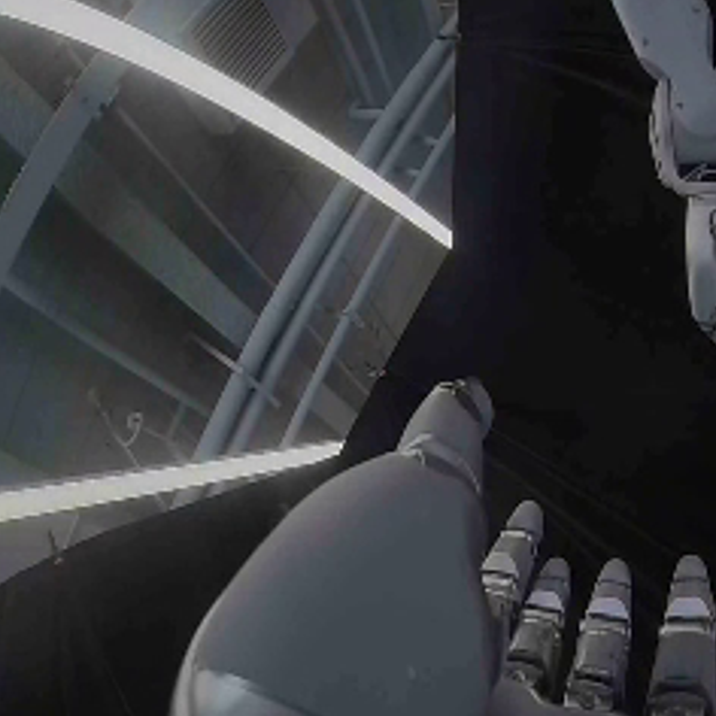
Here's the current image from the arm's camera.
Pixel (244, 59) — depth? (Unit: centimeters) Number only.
222
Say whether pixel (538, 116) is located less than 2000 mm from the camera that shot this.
Yes.
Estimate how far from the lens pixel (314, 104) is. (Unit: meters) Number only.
2.67
